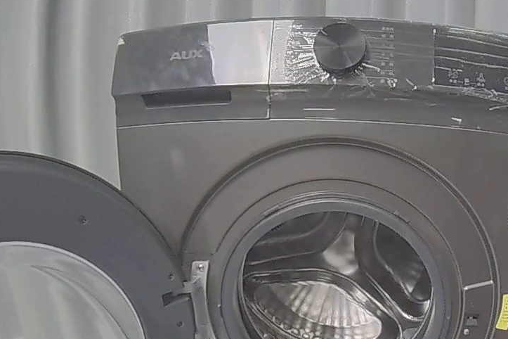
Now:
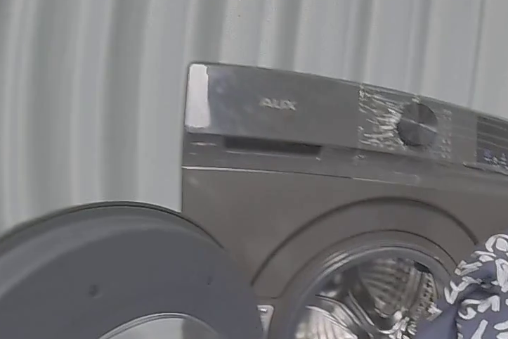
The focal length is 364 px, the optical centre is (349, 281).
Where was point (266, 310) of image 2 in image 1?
[203, 266]
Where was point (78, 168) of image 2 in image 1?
hidden
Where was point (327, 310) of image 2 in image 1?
[346, 290]
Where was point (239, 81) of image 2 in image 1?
[153, 42]
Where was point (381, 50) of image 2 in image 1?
[414, 8]
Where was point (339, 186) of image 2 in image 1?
[256, 130]
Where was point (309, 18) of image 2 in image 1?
out of view
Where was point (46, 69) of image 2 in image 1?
[102, 68]
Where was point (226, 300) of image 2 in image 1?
[110, 242]
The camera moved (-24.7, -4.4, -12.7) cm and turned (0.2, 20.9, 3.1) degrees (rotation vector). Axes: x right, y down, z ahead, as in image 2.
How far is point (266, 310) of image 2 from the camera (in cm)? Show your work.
Match in image 1: (203, 266)
Lens distortion: too large to triangulate
Estimated depth ≈ 50.6 cm
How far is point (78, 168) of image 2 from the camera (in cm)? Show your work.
Match in image 1: hidden, so can't triangulate
Estimated depth ≈ 75.5 cm
